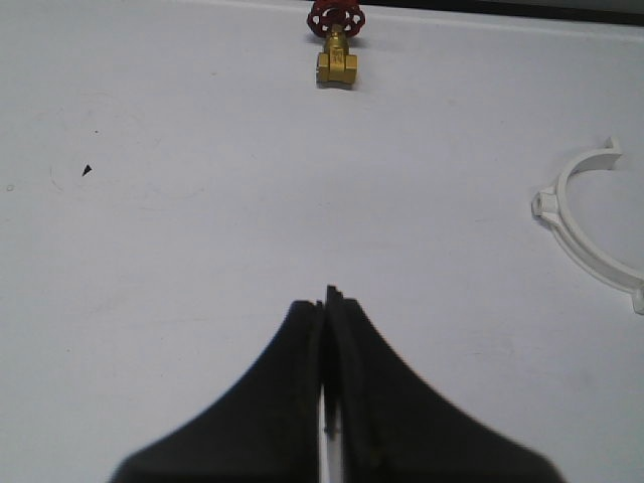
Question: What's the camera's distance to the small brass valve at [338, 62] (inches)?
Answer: 16.9 inches.

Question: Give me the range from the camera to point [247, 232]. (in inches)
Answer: 13.9 inches.

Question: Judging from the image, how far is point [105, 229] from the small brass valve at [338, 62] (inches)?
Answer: 9.2 inches.

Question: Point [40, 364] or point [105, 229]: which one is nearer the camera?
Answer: Point [40, 364].

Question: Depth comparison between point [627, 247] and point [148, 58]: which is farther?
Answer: Point [148, 58].

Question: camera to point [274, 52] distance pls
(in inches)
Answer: 18.2 inches.

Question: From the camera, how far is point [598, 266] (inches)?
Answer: 14.0 inches.

